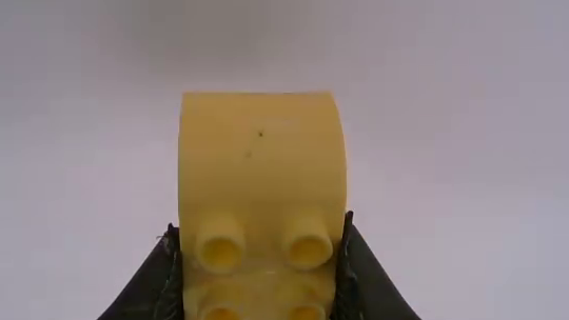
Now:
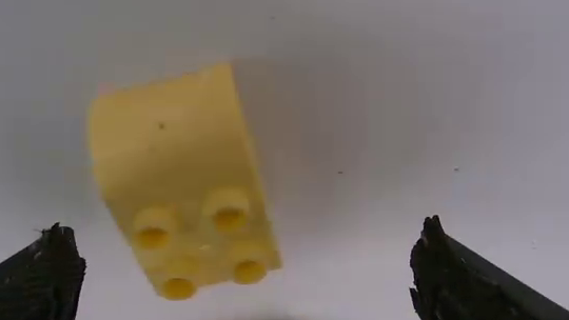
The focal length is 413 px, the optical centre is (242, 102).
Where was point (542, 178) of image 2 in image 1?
[390, 276]
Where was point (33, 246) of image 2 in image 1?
on the gripper
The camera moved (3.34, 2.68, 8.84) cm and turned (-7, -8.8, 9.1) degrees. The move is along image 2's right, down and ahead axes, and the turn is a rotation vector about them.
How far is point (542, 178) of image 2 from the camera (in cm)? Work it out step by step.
In image 1: (390, 276)
Lens distortion: small
With the camera's turn undone = (390, 276) rotated by (7, 8.8, -9.1) degrees = (482, 199)
Shift in x = 482 − 542 = -60 px
Pixels from centre = 482 − 242 = 240 px
Depth = (focal length × move right − pixels from centre × move ahead) / shift = (413 × 3.34 − 240 × 8.84) / (-60) = (1379.42 − 2121.6) / (-60) = -742.18 / (-60) = 12.4 cm
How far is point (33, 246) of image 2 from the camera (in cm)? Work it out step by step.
In image 1: it moves with the camera, so can't triangulate
Estimated depth ≈ 8.0 cm
